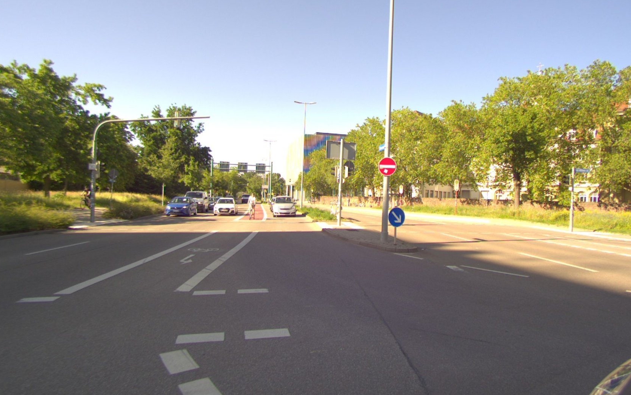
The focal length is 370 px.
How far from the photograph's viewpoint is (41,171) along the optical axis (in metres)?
32.7

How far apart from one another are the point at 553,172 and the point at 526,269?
1870 inches

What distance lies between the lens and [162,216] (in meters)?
26.0

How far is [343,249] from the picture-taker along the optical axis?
10875 millimetres

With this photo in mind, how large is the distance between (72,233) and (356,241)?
429 inches

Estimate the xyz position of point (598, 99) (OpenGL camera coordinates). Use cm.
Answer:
(3208, 1068, -4337)

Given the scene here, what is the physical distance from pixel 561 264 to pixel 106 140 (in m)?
34.8

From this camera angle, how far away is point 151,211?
87.2ft

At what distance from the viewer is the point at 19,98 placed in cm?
1955

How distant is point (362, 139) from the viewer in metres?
76.2

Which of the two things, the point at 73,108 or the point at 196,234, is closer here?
the point at 196,234

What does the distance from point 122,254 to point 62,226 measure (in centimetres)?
897

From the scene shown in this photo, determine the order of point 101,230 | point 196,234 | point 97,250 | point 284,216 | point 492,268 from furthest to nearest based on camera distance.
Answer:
point 284,216
point 101,230
point 196,234
point 97,250
point 492,268

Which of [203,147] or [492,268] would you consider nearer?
[492,268]

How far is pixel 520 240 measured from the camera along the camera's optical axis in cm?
1409

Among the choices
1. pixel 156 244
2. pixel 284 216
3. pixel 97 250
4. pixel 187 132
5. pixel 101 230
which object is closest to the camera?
pixel 97 250

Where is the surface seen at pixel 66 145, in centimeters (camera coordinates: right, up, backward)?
(-2106, 419, -3117)

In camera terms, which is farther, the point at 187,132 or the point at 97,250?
the point at 187,132

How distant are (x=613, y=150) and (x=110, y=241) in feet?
174

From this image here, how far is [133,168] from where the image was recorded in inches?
2040

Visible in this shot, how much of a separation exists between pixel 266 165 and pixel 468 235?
5604 cm

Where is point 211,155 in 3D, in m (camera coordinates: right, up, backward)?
(-21.53, 8.37, -77.02)

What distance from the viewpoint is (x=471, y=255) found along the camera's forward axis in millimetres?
9986
